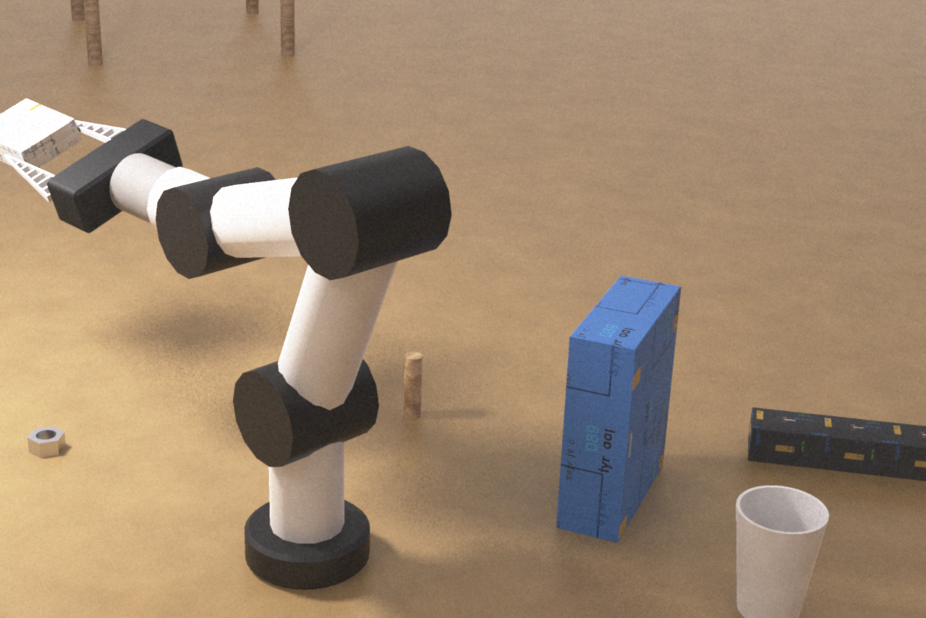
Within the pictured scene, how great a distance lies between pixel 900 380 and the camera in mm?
1727

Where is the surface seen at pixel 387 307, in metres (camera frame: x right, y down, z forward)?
(-0.096, -0.002, 1.867)

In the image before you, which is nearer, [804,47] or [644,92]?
[644,92]

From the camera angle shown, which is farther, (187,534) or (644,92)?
(644,92)

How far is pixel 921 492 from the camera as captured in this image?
149.5 centimetres

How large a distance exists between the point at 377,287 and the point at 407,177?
96mm

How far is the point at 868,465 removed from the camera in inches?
59.79

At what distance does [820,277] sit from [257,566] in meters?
1.002

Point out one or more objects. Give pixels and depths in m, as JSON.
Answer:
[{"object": "nut", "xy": [46, 441], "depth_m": 1.494}]

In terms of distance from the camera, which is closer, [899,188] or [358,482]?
[358,482]

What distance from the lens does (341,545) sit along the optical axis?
1307mm

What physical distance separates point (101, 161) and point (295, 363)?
363 mm

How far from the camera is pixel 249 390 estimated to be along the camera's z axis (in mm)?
1262

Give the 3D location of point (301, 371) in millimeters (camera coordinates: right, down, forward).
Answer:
(-134, 52, 1224)

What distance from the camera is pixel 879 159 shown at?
2491 mm

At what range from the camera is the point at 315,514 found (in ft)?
4.259

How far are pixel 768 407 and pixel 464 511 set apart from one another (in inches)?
16.37

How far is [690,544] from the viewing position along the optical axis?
139.3 centimetres
